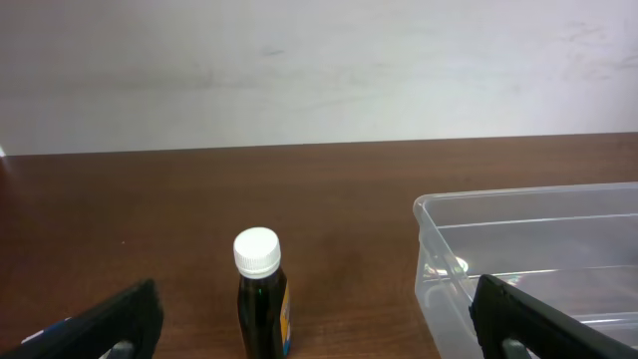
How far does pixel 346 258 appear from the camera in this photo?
0.355 meters

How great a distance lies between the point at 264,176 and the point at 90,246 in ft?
0.812

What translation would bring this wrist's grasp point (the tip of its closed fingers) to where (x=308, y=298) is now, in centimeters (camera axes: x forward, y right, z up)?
(21.3, -1.0, -7.9)

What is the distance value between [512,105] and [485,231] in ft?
1.454

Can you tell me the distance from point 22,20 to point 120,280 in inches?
18.56

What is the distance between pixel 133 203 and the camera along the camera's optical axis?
0.457m

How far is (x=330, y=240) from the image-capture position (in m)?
0.381

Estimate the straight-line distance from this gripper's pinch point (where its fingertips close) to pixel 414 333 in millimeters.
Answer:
219

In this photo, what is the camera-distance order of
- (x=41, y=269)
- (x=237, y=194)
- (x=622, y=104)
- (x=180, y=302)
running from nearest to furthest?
(x=180, y=302)
(x=41, y=269)
(x=237, y=194)
(x=622, y=104)

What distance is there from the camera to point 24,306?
0.304m

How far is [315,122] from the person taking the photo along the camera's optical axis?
61.2cm

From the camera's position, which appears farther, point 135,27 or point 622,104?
point 622,104

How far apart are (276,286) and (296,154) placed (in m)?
0.396

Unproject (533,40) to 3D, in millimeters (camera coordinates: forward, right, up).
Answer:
(566, 379, 247)

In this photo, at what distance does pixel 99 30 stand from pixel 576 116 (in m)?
0.884

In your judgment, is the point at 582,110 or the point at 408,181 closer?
the point at 408,181

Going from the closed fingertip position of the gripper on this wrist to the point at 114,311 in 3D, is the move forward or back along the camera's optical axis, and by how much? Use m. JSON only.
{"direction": "back", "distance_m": 0.021}

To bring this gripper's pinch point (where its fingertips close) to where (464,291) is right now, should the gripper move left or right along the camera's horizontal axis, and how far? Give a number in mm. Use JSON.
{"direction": "right", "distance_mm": 88}

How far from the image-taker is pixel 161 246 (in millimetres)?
376

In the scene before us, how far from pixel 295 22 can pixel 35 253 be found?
0.476 metres

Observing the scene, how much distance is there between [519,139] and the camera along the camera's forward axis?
0.640m

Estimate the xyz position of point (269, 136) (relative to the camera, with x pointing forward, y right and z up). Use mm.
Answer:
(619, -95, 84)

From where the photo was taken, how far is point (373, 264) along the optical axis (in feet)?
1.133

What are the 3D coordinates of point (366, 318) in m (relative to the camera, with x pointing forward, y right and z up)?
(0.287, 0.042, -0.123)

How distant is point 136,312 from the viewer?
3.26 inches

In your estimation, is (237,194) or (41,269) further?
(237,194)

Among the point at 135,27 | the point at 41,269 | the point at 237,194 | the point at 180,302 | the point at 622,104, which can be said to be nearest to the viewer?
the point at 180,302
